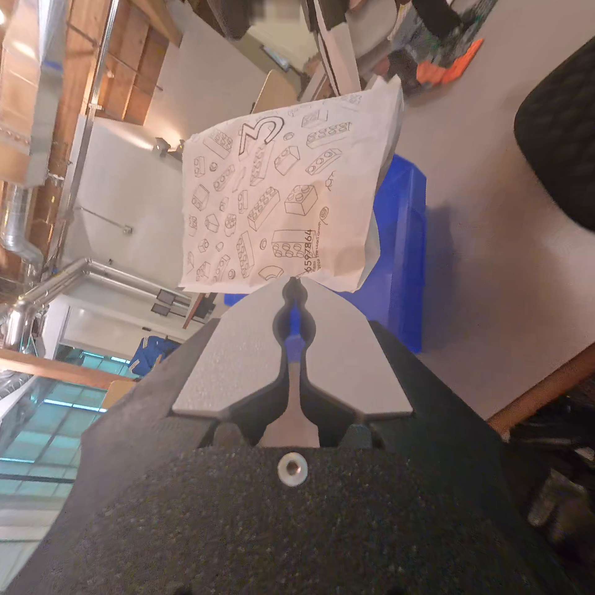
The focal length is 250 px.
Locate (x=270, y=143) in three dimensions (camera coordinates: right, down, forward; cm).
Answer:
(-1.8, -10.0, 16.2)

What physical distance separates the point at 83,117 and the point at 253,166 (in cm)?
529.6

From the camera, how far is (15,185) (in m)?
2.603

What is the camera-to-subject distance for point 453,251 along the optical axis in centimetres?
24.1

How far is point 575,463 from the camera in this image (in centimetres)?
52.8

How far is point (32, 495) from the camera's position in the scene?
494.1 centimetres

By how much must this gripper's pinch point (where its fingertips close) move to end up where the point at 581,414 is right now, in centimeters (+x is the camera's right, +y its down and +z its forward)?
(65.5, 27.8, 43.1)

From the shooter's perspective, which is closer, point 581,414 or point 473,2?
point 473,2

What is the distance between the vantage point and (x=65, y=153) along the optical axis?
311.1 cm

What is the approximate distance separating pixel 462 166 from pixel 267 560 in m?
0.353

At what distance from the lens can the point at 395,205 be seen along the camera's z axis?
29.4 centimetres

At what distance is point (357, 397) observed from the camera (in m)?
0.067

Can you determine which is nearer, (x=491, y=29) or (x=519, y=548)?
(x=519, y=548)

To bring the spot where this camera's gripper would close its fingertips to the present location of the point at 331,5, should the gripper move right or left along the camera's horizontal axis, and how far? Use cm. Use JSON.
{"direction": "right", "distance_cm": 2.7}

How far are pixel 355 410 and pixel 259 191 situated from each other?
14.7 centimetres

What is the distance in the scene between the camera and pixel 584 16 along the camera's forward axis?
0.735 feet

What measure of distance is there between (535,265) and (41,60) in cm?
370.4

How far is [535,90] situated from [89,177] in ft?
18.035

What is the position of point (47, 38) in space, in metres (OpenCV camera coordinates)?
(-2.125, -2.199, 2.123)

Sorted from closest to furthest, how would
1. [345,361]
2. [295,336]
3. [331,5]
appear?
[345,361], [331,5], [295,336]

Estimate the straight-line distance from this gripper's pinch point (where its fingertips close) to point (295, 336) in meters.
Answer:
0.181

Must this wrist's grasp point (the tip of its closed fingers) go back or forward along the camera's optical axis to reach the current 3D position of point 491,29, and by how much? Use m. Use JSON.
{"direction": "forward", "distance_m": 0.183}

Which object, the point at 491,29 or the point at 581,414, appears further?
the point at 581,414

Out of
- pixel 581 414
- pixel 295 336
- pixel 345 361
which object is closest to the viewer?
pixel 345 361

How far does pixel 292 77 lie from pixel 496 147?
5568 mm

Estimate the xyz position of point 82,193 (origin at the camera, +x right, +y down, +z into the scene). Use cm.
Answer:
(-353.8, -171.4, 410.3)

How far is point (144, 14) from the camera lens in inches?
174.24
